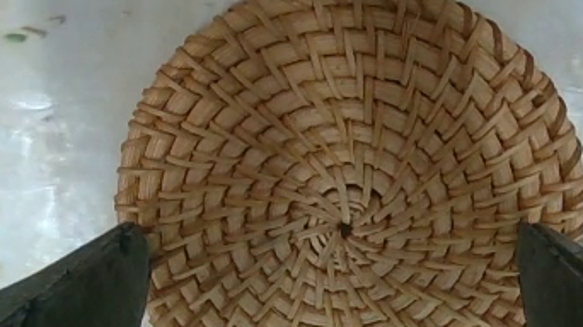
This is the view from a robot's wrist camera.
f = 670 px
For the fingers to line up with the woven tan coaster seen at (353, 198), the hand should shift 5 mm right.
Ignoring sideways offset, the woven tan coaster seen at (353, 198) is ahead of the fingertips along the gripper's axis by 8 mm.
